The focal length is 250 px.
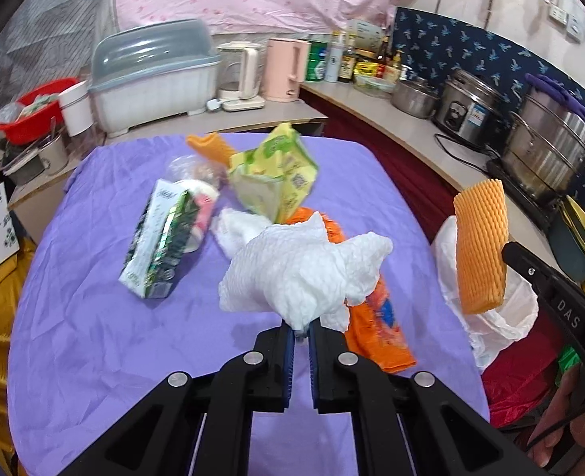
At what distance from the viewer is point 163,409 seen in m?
0.049

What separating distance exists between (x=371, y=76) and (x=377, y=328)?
3.632 ft

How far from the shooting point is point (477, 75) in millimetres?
568

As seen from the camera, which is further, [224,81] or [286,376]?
[224,81]

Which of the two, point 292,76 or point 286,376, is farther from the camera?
point 292,76

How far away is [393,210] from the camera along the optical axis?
1.382ft

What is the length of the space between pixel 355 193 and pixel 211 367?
1.187ft

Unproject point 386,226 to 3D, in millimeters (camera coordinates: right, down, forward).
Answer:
(155, -20, 390)

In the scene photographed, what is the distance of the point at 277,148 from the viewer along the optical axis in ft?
1.015

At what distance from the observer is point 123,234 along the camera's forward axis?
296 millimetres

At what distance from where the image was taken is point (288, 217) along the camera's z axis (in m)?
0.357

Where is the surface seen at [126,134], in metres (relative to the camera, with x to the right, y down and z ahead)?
(-0.488, -0.307, 0.558)

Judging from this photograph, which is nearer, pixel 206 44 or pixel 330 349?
pixel 330 349

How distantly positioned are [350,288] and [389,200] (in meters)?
0.368

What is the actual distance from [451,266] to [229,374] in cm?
34.7

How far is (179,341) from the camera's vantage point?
223 mm

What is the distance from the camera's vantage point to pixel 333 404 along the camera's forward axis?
2.35 inches

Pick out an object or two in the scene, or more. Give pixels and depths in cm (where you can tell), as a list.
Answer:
- crumpled white paper towel (304, 270): 10.8 cm
- green carton (160, 242): 22.0 cm
- yellow-green bag (276, 177): 28.3 cm
- purple table (79, 306)
